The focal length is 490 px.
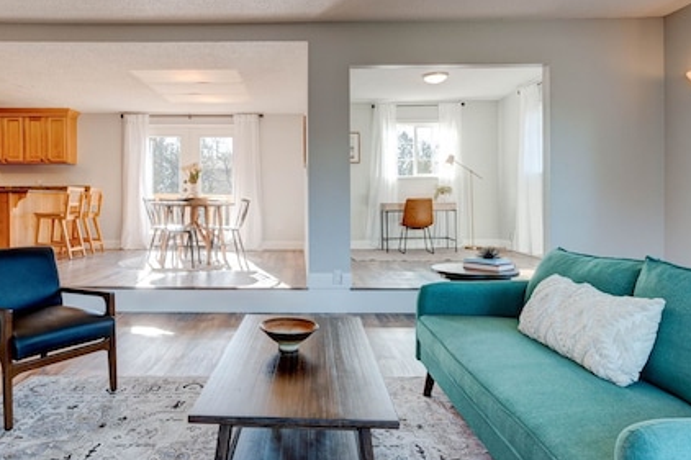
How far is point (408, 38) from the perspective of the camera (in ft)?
14.9

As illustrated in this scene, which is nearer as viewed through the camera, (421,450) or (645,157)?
(421,450)

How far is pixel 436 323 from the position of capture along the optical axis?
2.51 metres

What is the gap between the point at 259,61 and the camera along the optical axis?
5.04 m

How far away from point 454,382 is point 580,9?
12.5 ft

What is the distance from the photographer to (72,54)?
15.2ft

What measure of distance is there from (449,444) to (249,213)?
6.45m

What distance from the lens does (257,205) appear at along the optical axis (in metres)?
8.22

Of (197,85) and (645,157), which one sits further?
(197,85)

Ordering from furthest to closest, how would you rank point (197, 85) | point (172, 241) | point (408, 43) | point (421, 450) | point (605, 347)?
point (172, 241) → point (197, 85) → point (408, 43) → point (421, 450) → point (605, 347)

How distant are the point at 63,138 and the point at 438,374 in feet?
24.8

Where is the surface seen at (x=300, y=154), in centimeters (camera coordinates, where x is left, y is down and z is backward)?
(81, -133, -839)

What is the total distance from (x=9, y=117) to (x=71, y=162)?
46.3 inches

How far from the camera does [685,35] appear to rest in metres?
4.41

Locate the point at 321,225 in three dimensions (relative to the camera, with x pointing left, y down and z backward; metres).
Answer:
(0.24, -0.06, -4.57)

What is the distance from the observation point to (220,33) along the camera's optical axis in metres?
4.36

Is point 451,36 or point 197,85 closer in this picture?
point 451,36

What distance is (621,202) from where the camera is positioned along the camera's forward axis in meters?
4.78

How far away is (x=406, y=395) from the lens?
274cm

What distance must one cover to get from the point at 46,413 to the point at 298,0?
3375mm

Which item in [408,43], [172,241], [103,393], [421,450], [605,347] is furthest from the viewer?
[172,241]

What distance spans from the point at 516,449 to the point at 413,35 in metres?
3.89

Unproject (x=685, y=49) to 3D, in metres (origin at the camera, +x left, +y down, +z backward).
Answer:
(-2.94, -1.59, -4.42)
